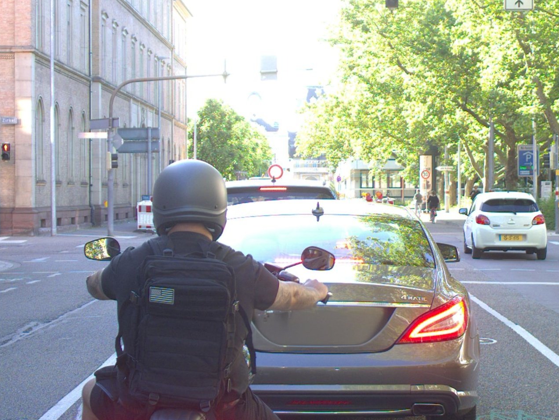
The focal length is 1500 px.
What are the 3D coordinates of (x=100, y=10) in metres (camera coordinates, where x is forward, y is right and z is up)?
(60.21, -7.11, 7.87)

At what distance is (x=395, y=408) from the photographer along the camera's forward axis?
26.0 ft

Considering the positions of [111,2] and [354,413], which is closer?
[354,413]

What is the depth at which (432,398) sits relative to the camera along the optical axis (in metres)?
7.85

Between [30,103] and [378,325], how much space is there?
41654mm

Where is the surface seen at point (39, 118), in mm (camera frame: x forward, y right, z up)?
(48567, -7697, 2911)

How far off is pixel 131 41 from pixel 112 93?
696cm

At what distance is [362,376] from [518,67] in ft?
162

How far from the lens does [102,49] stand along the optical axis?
2386 inches

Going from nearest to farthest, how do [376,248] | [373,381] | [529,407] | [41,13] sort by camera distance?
[373,381], [376,248], [529,407], [41,13]

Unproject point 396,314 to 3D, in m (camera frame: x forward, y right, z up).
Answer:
(8.05, 0.63, -0.55)

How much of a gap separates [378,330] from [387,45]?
70.3 m

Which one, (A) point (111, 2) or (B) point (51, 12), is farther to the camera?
(A) point (111, 2)

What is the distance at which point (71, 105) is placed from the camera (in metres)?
53.8

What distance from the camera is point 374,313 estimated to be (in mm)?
7976

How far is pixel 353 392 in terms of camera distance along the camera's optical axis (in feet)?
25.7

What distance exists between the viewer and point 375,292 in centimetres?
803

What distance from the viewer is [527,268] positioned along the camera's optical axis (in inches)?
1121

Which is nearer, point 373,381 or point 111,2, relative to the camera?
point 373,381

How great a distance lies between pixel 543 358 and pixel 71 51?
138ft

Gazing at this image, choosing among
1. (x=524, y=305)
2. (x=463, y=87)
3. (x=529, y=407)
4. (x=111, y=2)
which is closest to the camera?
(x=529, y=407)

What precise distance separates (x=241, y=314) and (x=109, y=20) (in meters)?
57.0

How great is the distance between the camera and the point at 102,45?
6056cm
